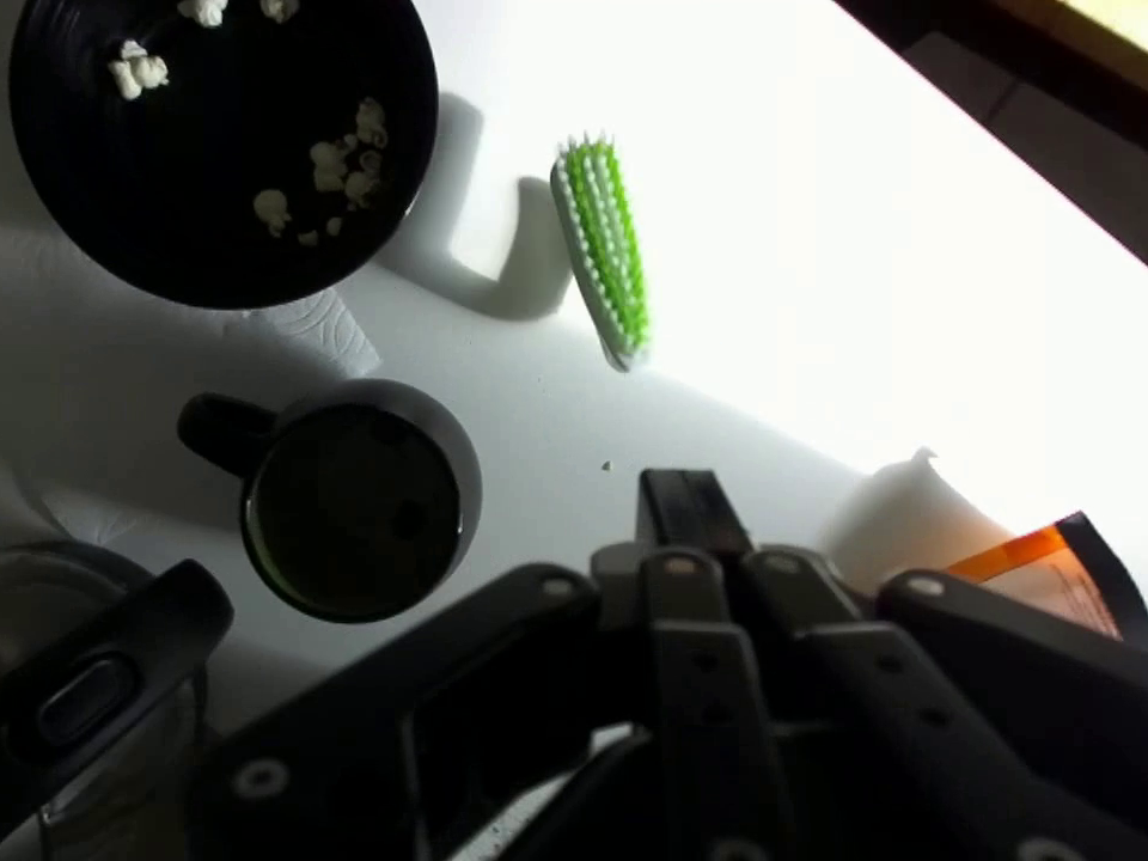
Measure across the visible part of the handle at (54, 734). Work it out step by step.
True size ≈ 3.5 cm
Endpoints: (12, 672), (80, 772)
Size in pixels = √((80 - 12)² + (772 - 672)²) = 121 px
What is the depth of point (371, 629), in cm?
46.0
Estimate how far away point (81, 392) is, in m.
0.437
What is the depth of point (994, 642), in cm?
10.9
